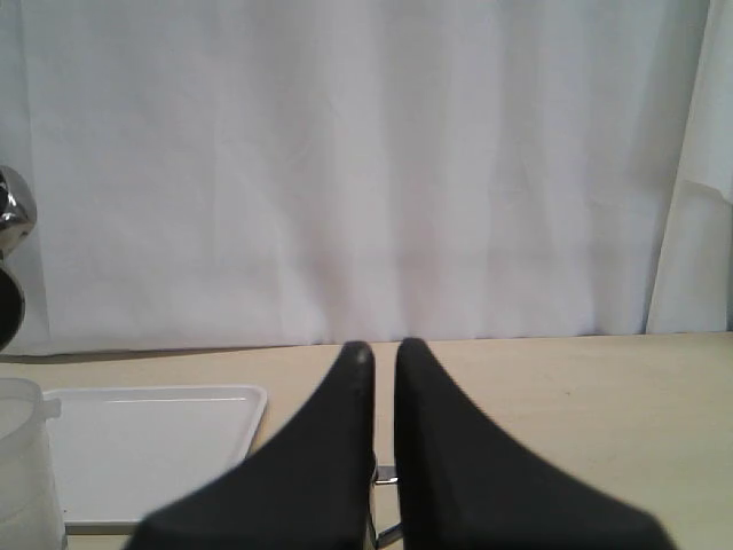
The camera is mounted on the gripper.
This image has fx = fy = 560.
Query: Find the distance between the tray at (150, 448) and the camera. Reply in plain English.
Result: The camera sees the tray at (150, 448) at a depth of 52.0 cm.
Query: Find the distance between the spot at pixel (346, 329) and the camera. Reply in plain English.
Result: The camera sees the spot at pixel (346, 329) at a depth of 71.2 cm.
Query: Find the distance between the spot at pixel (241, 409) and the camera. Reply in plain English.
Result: The camera sees the spot at pixel (241, 409) at a depth of 57.9 cm.
